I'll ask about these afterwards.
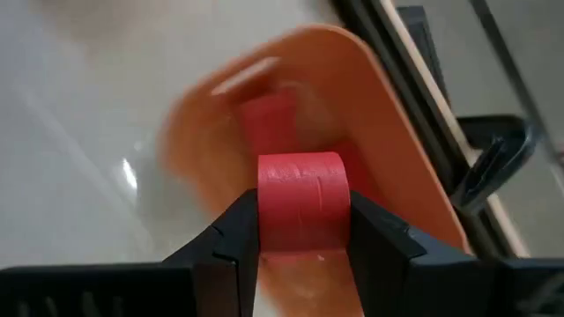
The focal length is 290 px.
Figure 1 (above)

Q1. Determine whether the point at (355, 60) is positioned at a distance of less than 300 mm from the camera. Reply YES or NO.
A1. YES.

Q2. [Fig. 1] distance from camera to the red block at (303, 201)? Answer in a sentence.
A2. The red block at (303, 201) sits about 88 mm away.

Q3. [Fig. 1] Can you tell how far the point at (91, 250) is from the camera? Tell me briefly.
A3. Around 167 mm.

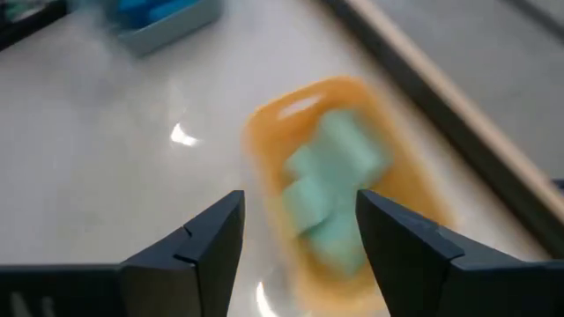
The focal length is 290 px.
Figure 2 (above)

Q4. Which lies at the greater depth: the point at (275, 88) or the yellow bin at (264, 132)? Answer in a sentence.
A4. That's the point at (275, 88).

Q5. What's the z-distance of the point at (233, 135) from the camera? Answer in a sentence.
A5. It's 273 mm away.

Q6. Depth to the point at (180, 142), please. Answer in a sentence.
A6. It's 280 mm away.

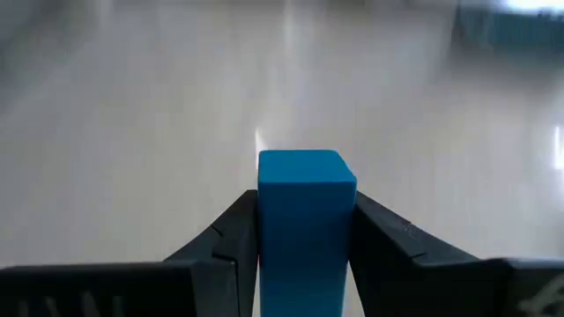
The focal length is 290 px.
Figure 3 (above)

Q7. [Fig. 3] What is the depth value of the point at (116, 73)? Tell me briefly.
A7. Depth: 259 mm.

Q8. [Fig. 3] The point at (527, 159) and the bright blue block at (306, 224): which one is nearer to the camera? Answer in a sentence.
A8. It looks like the bright blue block at (306, 224) is nearer.

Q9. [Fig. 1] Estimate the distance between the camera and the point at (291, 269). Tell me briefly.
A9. Approximately 178 mm.

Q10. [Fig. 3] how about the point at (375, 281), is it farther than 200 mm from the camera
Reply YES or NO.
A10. NO.

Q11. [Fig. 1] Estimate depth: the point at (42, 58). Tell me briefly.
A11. Depth: 158 mm.

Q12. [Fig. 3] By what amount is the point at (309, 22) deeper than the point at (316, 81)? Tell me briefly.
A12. Roughly 42 mm farther from the camera.

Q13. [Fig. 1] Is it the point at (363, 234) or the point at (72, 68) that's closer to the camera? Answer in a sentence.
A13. The closer one is the point at (363, 234).

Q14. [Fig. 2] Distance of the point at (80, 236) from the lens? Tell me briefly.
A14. Roughly 264 mm from the viewpoint.

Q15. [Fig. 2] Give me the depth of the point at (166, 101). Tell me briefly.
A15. Estimated at 300 mm.

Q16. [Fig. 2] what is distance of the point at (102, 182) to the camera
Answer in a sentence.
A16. I'd say 279 mm.

